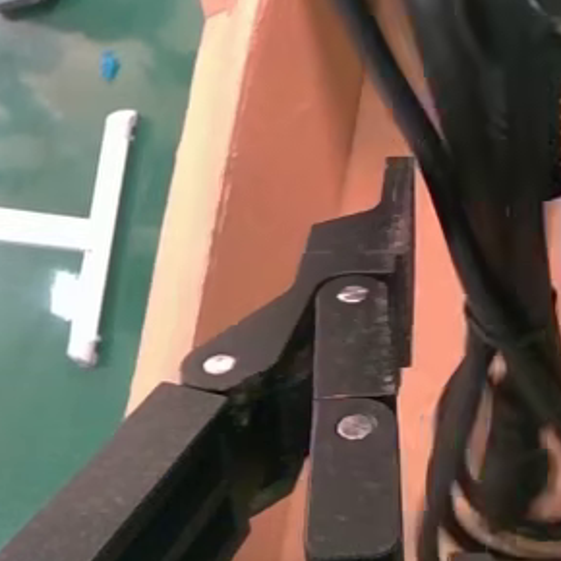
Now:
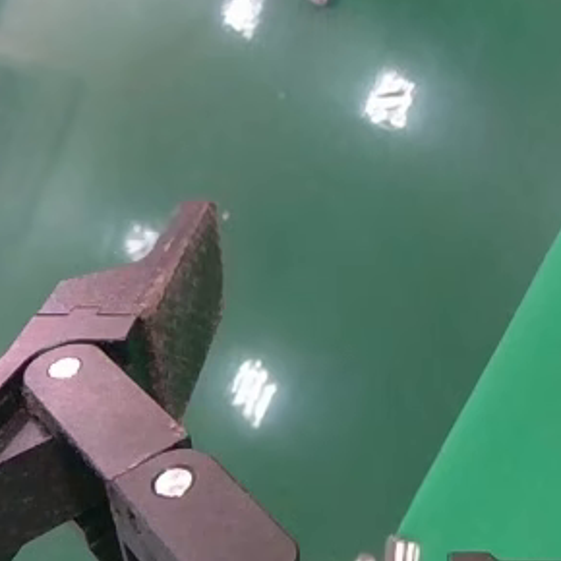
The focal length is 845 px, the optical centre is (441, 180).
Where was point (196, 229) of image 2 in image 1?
moved
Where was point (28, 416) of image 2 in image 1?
on the gripper
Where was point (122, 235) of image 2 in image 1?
out of view
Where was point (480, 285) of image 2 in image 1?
out of view
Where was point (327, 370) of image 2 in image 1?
out of view
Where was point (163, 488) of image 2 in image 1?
on the gripper
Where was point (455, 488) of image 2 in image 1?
out of view
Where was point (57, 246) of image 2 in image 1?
out of view
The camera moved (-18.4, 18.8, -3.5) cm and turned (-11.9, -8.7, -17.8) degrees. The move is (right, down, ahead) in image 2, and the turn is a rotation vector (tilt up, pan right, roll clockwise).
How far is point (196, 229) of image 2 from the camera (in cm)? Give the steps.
Same point in image 1: it moved, so can't triangulate
Estimated depth ≈ 14.3 cm
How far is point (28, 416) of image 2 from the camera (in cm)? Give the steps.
Same point in image 1: it moves with the camera, so can't triangulate
Estimated depth ≈ 10.4 cm
